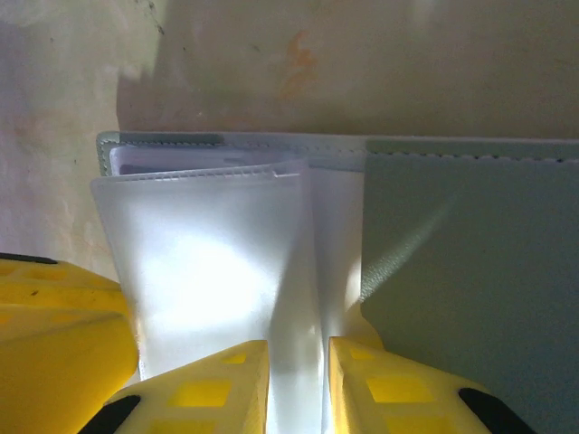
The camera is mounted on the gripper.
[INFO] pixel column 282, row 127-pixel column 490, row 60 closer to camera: Pixel column 490, row 60.
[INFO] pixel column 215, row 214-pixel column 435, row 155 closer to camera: Pixel column 435, row 155.
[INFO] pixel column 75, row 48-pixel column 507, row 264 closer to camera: Pixel column 507, row 264.
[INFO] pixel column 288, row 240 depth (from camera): 8.4 centimetres.
